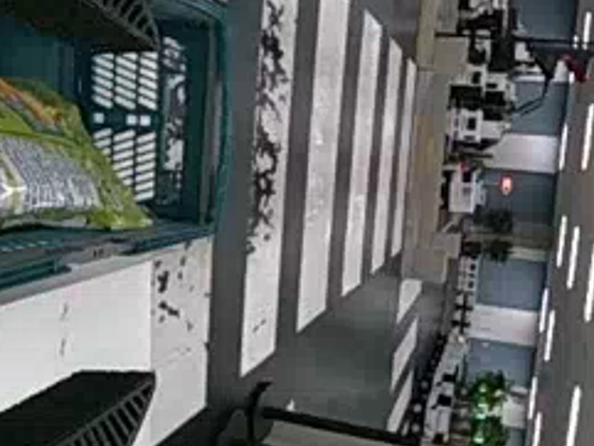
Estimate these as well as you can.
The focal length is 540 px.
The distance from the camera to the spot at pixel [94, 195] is 1.3 ft.
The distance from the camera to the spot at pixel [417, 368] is 29.6 ft.
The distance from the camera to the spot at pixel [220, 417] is 8.4 ft.
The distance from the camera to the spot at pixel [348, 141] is 12.8 ft.
